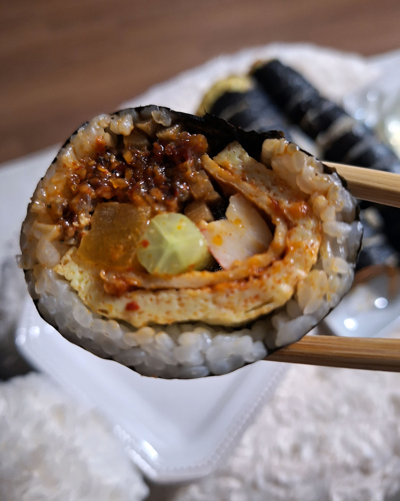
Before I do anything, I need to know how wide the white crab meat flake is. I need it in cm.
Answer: 1.0 cm
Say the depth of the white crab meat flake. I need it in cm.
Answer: 8.9 cm
